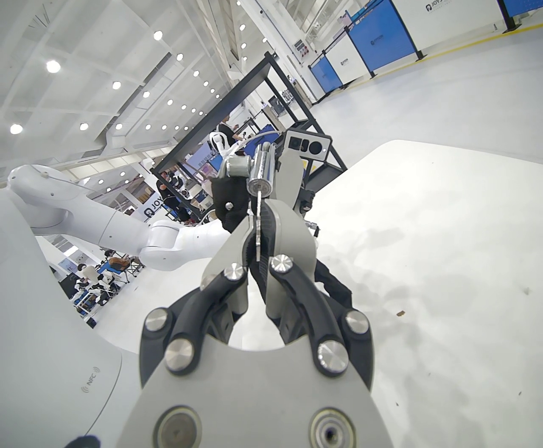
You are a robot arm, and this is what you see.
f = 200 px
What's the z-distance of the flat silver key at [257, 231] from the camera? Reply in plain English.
Looking through the camera, the flat silver key at [257, 231] is about 0.4ft away.
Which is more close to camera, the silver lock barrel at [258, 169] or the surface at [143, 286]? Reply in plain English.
From the camera's viewpoint, the closer of the silver lock barrel at [258, 169] and the surface at [143, 286] is the silver lock barrel at [258, 169].
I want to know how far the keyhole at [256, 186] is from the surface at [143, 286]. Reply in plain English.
The 3D distance between the keyhole at [256, 186] and the surface at [143, 286] comes to 14.5ft.
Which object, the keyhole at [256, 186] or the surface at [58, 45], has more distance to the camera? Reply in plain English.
From the camera's viewpoint, the farther of the keyhole at [256, 186] and the surface at [58, 45] is the surface at [58, 45].
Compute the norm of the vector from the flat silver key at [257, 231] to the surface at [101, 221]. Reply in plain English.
A string stretched from the flat silver key at [257, 231] to the surface at [101, 221] would measure 1.5ft.
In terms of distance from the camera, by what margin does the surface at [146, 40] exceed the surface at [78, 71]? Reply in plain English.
From the camera, the surface at [146, 40] is more distant than the surface at [78, 71] by 1.8ft.
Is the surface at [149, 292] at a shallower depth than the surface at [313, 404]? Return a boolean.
false
